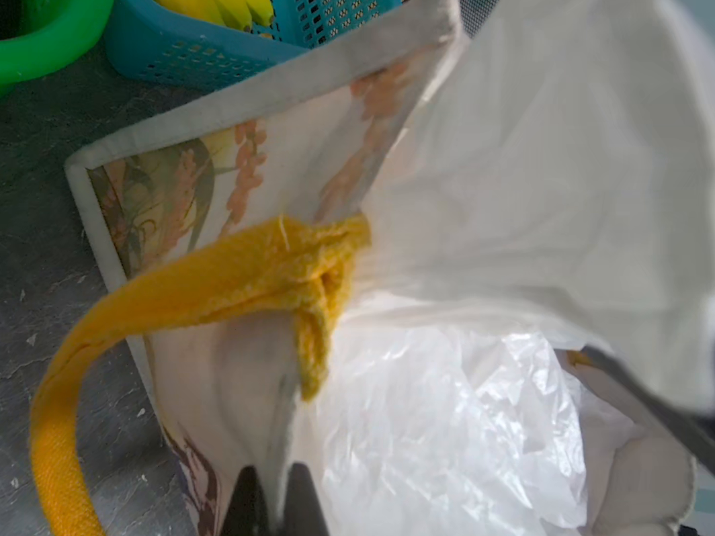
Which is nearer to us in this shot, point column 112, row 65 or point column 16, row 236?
point column 16, row 236

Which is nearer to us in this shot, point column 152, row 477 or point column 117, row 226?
point column 117, row 226

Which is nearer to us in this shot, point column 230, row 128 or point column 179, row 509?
point column 230, row 128

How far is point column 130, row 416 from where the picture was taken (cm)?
around 26.0 cm

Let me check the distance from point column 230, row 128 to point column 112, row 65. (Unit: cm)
around 19.5 cm

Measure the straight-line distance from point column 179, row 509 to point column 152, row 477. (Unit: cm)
around 2.6 cm

